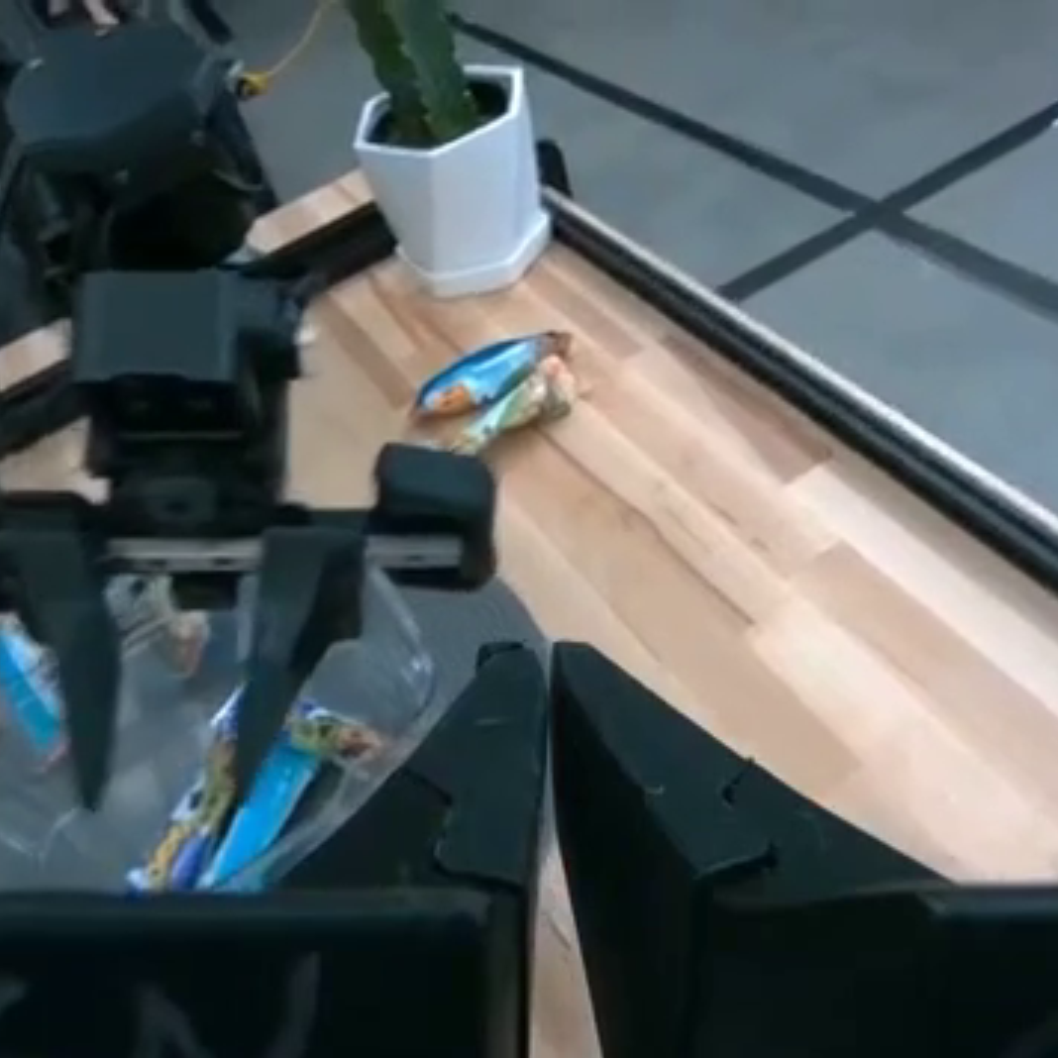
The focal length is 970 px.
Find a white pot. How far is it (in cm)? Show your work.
Position in the image: (459, 191)
Edge pixels: (382, 211), (532, 161)
Size in the image = √((532 − 382)² + (211 − 161)²) = 158 px
True size ≈ 12.4 cm
Distance from the camera = focal length × true size / size in the image = 970 × 12.4 / 158 = 76.1 cm
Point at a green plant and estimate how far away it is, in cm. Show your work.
Position in the image: (426, 46)
Edge pixels: (378, 77), (456, 55)
Size in the image = √((456 − 378)² + (77 − 55)²) = 81 px
True size ≈ 5.9 cm
Distance from the camera = focal length × true size / size in the image = 970 × 5.9 / 81 = 70.7 cm
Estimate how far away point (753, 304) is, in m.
2.029
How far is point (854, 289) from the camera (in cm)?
197.8
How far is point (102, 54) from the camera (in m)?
0.297
